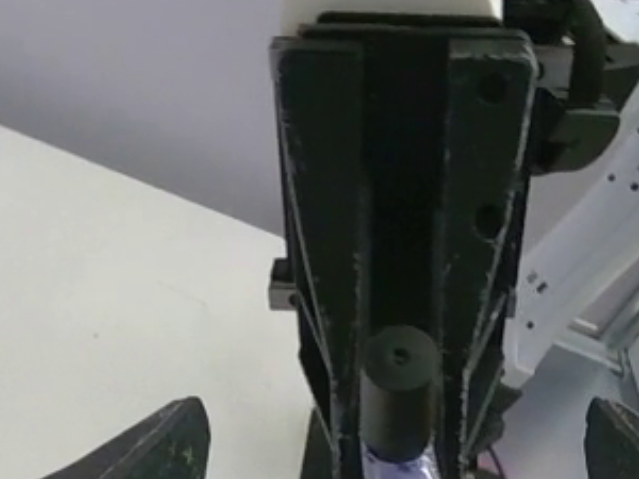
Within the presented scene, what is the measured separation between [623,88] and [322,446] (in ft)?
1.347

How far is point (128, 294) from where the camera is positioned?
72.0 centimetres

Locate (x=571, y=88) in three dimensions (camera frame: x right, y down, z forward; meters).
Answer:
(0.100, -0.060, 0.331)

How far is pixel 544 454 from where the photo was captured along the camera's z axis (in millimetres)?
753

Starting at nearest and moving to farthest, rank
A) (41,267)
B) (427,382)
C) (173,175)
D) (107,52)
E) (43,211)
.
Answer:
1. (427,382)
2. (41,267)
3. (43,211)
4. (107,52)
5. (173,175)

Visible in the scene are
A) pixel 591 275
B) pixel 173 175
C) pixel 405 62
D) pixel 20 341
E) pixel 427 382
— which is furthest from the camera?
pixel 173 175

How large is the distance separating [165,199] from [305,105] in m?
0.649

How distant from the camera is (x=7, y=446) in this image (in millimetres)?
566

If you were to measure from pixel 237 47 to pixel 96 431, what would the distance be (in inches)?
15.49

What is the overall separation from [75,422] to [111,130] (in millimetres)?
371

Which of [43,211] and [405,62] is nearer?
[405,62]

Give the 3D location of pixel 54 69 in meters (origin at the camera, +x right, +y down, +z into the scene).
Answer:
(-0.254, -0.162, 0.855)

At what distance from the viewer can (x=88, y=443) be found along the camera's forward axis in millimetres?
589

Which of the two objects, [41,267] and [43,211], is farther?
[43,211]

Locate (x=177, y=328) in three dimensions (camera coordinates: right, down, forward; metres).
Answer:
(-0.117, 0.076, 0.711)

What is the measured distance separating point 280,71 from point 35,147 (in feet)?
2.198

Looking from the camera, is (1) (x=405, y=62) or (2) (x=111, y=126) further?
(2) (x=111, y=126)

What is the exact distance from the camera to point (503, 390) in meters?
0.560

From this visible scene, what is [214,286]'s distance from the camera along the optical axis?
0.769 metres

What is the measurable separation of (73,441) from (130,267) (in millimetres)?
200

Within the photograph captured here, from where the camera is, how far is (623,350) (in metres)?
0.919

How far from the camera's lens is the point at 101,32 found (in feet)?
2.719

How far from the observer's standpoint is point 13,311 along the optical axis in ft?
2.169
